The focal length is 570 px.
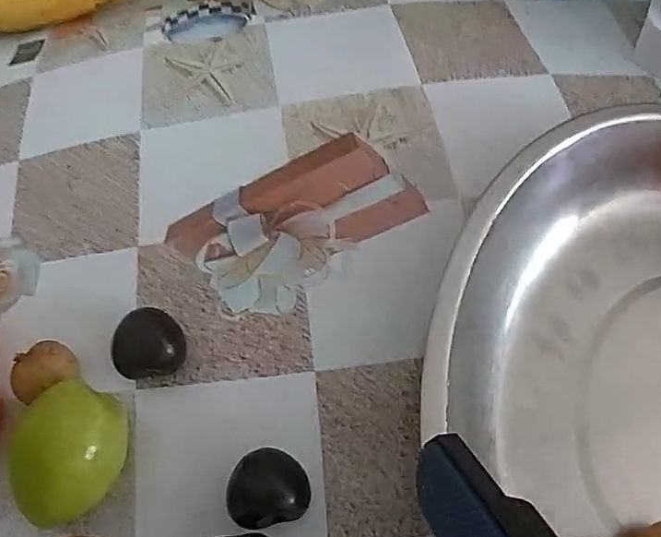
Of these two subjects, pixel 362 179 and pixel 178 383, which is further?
pixel 362 179

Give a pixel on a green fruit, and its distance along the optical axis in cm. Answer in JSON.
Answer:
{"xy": [67, 450], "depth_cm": 15.4}

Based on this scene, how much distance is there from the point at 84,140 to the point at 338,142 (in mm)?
122

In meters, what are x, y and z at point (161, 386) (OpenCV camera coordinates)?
(-0.061, 0.043, 0.196)

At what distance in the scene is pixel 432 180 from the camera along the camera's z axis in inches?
8.91

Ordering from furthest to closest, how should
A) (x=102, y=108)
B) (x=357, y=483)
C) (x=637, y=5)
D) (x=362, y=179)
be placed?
(x=637, y=5)
(x=102, y=108)
(x=362, y=179)
(x=357, y=483)

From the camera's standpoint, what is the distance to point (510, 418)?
0.599 ft

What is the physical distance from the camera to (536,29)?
265 mm

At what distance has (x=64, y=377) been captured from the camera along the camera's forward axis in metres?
0.18

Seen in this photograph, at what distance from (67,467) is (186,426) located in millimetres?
47

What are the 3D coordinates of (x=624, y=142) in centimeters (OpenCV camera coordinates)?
(11.9, -4.9, 20.0)

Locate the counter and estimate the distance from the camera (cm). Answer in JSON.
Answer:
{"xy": [347, 65], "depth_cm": 25.7}

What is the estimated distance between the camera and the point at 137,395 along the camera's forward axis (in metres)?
0.20

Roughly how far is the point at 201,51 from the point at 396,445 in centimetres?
20.9

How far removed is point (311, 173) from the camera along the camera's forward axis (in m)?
0.23

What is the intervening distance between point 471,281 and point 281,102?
12.6 centimetres

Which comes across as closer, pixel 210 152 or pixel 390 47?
pixel 210 152

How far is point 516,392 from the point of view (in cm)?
18.6

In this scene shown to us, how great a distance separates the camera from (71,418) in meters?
0.16

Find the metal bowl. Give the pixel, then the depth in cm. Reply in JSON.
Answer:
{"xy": [504, 295], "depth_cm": 19.3}
